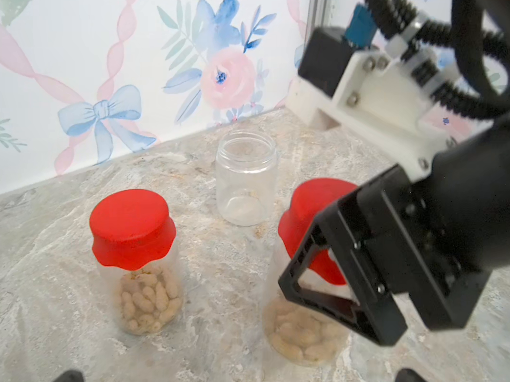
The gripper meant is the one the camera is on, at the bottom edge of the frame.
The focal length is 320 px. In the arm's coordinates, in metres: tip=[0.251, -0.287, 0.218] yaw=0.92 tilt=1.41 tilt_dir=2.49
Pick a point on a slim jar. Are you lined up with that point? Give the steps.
Slim jar: pixel (254, 180)
Going straight down, the gripper lands: below the image
Offset right in the image ≈ 0.020 m
Offset up in the image ≈ 0.294 m
Image right, in the arm's axes = (cos(yaw), sin(yaw)) = (cos(0.92), sin(0.92)) = (0.606, 0.796)
Image up, in the arm's axes = (-sin(yaw), cos(yaw)) = (-0.796, 0.606)
Move = offset right × image right + offset up × image up = 0.020 × (0.606, 0.796) + 0.294 × (-0.796, 0.606) = (-0.222, 0.194) m
New position = tip + move = (0.251, -0.287) + (-0.222, 0.194) = (0.029, -0.093) m
Length of the move = √((-0.222)² + 0.194²) = 0.295 m
Lined up (within 0.02 m)? 0.295 ≥ 0.02, so no
